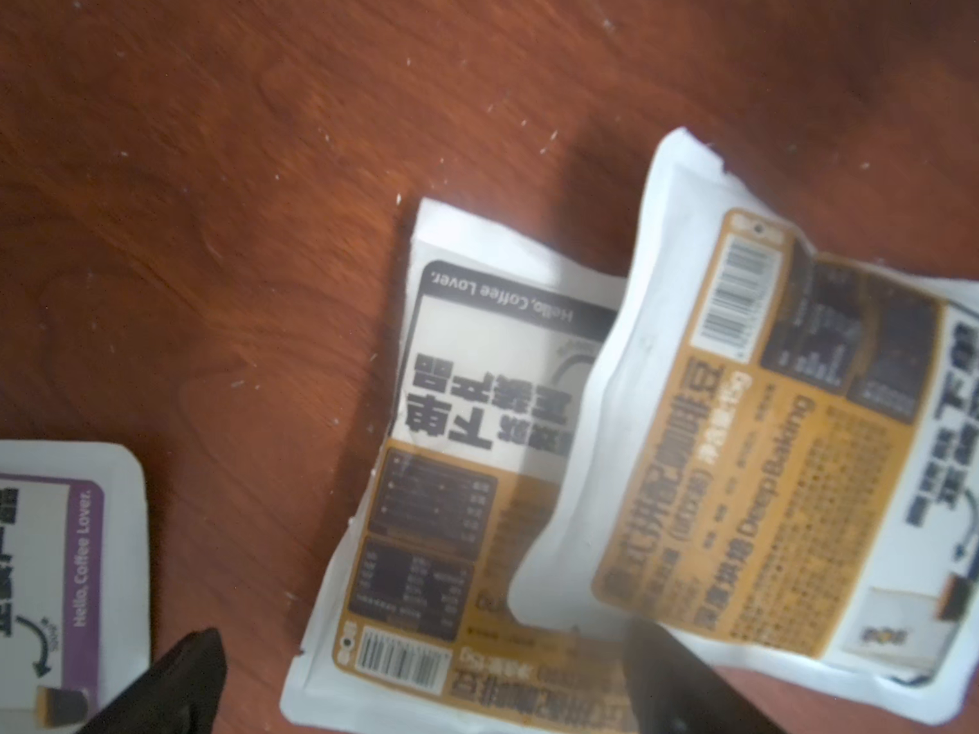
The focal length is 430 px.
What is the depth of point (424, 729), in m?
0.110
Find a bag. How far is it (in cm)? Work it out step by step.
Pixel: (807, 489)
Endpoints: (738, 666), (872, 265)
Apparent span = √((872 - 738)² + (666 - 265)²) = 423 px
Real span ≈ 9.2 cm
Depth = focal length · real span / apparent span = 430 · 9.2 / 423 = 9.4 cm
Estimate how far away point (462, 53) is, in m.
0.109
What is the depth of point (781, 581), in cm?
9.5
